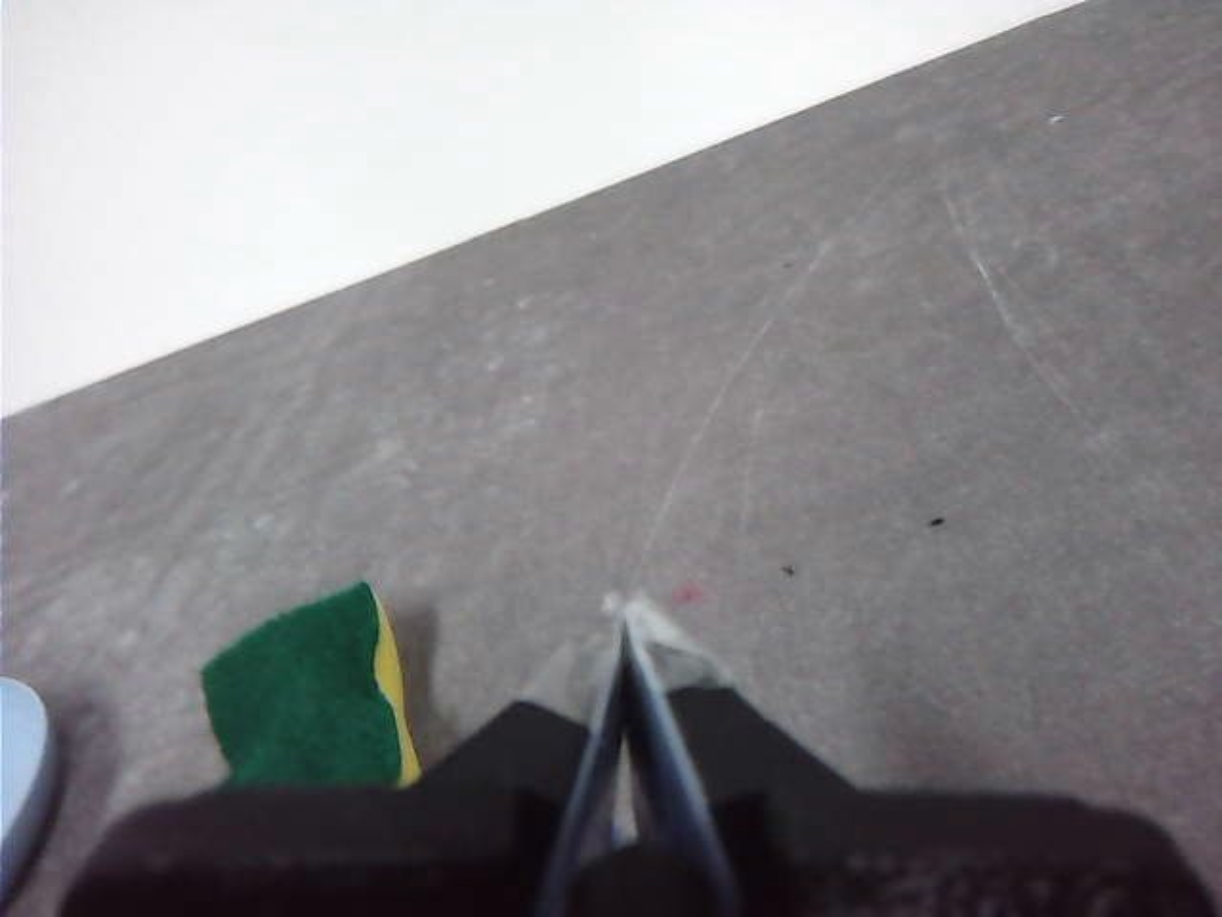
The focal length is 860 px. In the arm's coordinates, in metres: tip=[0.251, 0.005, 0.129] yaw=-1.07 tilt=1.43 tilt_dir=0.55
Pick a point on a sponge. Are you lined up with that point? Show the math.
Sponge: pixel (308, 692)
Where the gripper would land if lowered vertically: below the picture
Offset right in the picture ≈ -0.138 m
Offset up in the picture ≈ 0.108 m
Picture right, in the arm's axes = (cos(yaw), sin(yaw)) = (cos(-1.07), sin(-1.07)) = (0.480, -0.877)
Picture up, in the arm's axes = (-sin(yaw), cos(yaw)) = (0.877, 0.480)
Move = offset right × picture right + offset up × picture up = -0.138 × (0.480, -0.877) + 0.108 × (0.877, 0.480) = (0.028, 0.173) m
Target = tip + move = (0.251, 0.005) + (0.028, 0.173) = (0.279, 0.178) m
Distance to move = √(0.028² + 0.173²) = 0.175 m
Lined up (within 0.02 m)? 0.175 ≥ 0.02, so no
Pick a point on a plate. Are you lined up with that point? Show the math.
Plate: pixel (18, 772)
Where the gripper would land if lowered vertically: below the picture
Offset right in the picture ≈ -0.287 m
Offset up in the picture ≈ 0.129 m
Picture right, in the arm's axes = (cos(yaw), sin(yaw)) = (cos(-1.07), sin(-1.07)) = (0.480, -0.877)
Picture up, in the arm's axes = (-sin(yaw), cos(yaw)) = (0.877, 0.480)
Move = offset right × picture right + offset up × picture up = -0.287 × (0.480, -0.877) + 0.129 × (0.877, 0.480) = (-0.025, 0.314) m
Target = tip + move = (0.251, 0.005) + (-0.025, 0.314) = (0.226, 0.319) m
Distance to move = √((-0.025)² + 0.314²) = 0.315 m
Lined up (within 0.02 m)? 0.315 ≥ 0.02, so no
